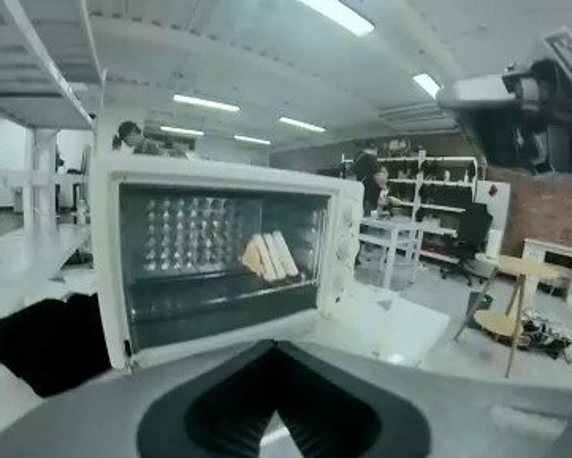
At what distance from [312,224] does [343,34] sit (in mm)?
2960

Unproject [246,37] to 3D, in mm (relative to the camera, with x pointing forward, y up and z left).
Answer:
(2464, 2407, 469)

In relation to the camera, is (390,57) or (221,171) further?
(390,57)

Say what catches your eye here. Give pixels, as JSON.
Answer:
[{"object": "oven", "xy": [222, 259]}]

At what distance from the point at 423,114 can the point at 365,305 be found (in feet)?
15.392

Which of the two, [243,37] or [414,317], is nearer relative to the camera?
[414,317]

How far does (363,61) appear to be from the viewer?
109.32 inches

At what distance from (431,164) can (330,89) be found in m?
2.231

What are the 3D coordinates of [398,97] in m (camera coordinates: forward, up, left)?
(3.711, 2.319, -2.021)

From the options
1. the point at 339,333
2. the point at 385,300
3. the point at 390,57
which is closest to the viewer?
the point at 339,333

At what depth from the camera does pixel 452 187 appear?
360.6 cm

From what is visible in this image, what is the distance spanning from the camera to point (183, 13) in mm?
1934

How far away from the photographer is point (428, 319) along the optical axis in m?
0.484

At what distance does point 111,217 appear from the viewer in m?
0.209

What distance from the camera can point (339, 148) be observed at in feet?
16.254

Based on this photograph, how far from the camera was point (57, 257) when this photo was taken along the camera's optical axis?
2.892 feet

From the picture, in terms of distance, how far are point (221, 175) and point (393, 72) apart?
3819 millimetres

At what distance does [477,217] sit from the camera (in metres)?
3.040
